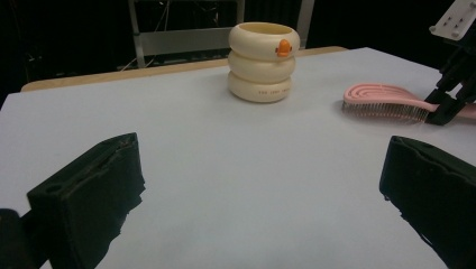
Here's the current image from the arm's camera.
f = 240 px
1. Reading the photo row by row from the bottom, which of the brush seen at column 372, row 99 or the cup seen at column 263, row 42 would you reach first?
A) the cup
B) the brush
B) the brush
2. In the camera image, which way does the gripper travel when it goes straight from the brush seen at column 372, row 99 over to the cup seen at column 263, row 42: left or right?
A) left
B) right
A) left
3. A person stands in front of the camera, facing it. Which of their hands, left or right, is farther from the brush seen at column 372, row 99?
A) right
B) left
A) right
